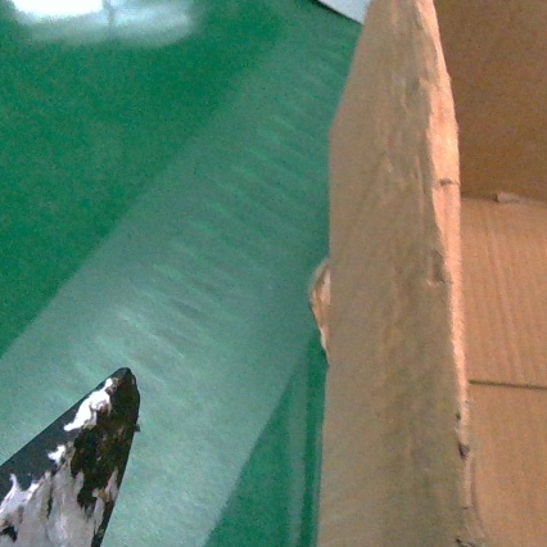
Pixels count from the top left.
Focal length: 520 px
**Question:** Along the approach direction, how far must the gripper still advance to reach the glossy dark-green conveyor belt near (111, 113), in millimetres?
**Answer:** ~311 millimetres

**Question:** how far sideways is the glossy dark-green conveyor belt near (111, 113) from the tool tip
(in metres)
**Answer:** left by 0.154 metres

